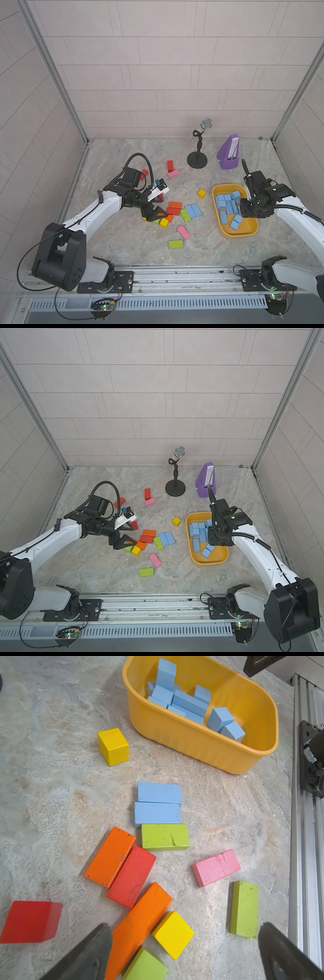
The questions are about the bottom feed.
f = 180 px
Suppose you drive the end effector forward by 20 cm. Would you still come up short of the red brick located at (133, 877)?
no
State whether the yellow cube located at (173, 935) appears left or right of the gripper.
The answer is left.
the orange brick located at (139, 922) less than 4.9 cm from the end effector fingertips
no
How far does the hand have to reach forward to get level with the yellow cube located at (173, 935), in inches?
1.9 in forward.
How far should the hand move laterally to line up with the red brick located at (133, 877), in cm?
Probably 5.8 cm to the left.
